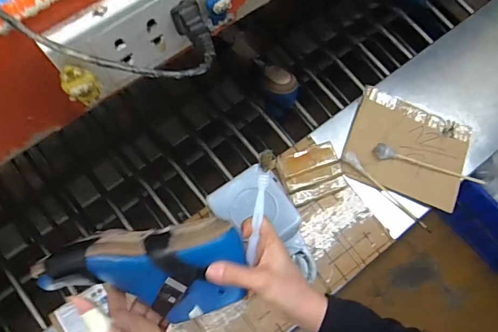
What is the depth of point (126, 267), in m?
0.37
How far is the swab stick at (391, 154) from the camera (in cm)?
68.0
